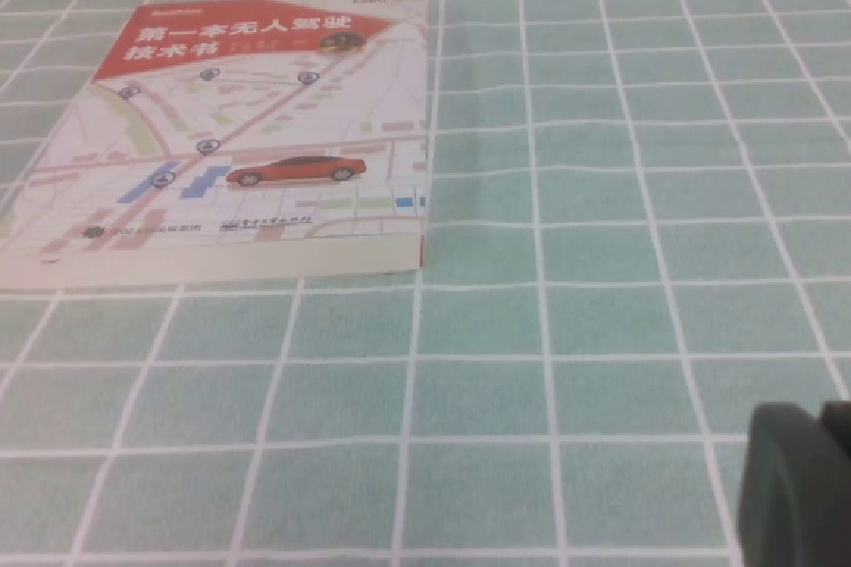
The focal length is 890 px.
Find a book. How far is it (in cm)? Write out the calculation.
Location: (243, 140)
Opposite edges: (45, 148), (424, 131)
Apparent span = √((424 − 45)² + (148 − 131)²) = 379 px
True span ≈ 18.5 cm
Depth = focal length × true span / apparent span = 890 × 18.5 / 379 = 43.4 cm
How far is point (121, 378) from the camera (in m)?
0.309
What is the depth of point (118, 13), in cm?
56.5
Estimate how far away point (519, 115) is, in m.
0.447
